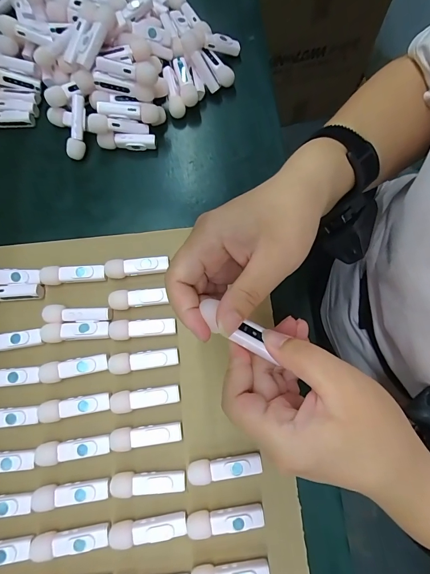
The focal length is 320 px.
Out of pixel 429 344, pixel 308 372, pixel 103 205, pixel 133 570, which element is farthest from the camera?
pixel 103 205

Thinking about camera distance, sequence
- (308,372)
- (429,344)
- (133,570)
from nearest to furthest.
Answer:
(308,372) → (429,344) → (133,570)

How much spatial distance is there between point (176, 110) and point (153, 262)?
7.39 inches

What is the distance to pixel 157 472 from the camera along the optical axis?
0.289 metres

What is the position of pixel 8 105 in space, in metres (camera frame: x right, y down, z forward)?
(-0.238, -0.210, 0.372)

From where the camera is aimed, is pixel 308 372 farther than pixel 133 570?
No

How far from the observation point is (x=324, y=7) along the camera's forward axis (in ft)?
2.598

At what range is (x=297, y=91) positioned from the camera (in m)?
1.018

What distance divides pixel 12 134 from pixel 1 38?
0.111 metres

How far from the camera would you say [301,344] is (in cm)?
18.7

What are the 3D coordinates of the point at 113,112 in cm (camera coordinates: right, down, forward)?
(-11.0, -18.8, 34.7)

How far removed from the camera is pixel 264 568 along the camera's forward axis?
0.266m

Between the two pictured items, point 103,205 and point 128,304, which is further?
point 103,205

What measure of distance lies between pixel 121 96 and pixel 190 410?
339 mm

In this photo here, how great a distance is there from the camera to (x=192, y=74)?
1.275 feet

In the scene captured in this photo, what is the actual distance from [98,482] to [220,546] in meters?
0.121

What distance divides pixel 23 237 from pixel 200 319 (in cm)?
26.2

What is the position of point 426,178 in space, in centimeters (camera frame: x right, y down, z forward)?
(15.4, -7.9, 23.5)

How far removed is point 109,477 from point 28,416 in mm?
93

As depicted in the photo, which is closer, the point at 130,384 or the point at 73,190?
the point at 130,384

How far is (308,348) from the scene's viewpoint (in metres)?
0.184

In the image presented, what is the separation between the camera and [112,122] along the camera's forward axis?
351 millimetres

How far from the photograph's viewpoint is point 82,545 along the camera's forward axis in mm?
268
